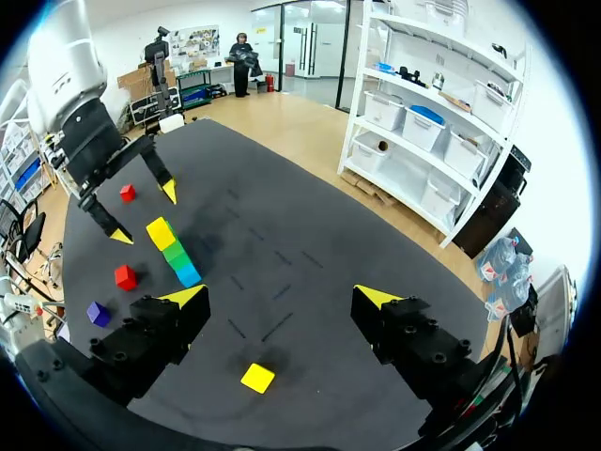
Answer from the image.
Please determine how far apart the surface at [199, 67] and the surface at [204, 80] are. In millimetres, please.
372
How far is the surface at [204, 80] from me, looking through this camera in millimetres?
3108
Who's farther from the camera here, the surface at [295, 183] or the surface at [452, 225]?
surface at [452, 225]
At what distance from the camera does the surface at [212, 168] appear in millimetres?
483
